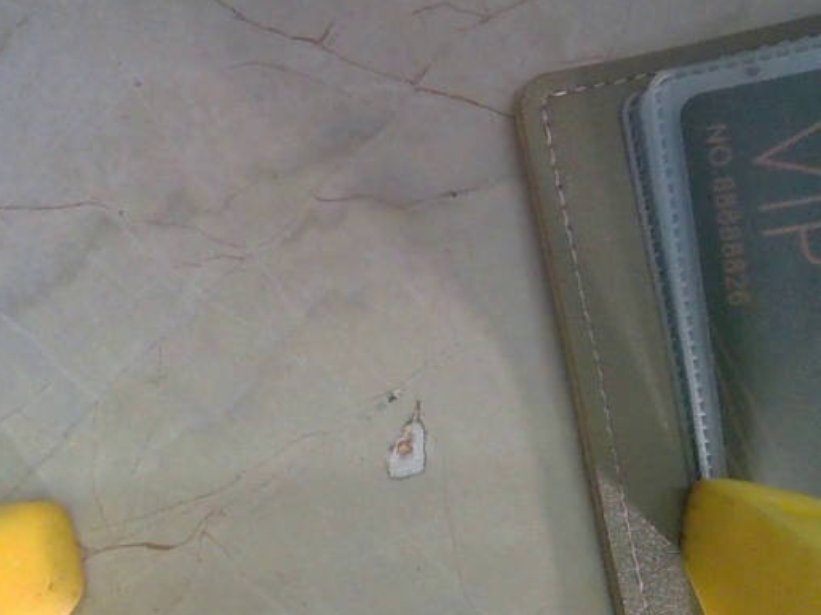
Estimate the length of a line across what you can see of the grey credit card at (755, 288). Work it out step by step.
Actual size ≈ 6.2 cm
Edge pixels: (755, 51), (755, 480)
Apparent size = 480 − 51 = 429 px
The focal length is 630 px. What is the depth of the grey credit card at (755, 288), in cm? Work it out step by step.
Distance = focal length × actual size / apparent size = 630 × 6.2 / 429 = 9.1 cm
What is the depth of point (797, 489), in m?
0.088
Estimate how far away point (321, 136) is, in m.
0.089
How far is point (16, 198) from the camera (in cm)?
8.6
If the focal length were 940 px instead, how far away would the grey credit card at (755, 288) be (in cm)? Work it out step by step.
Distance = focal length × actual size / apparent size = 940 × 6.2 / 429 = 13.6 cm
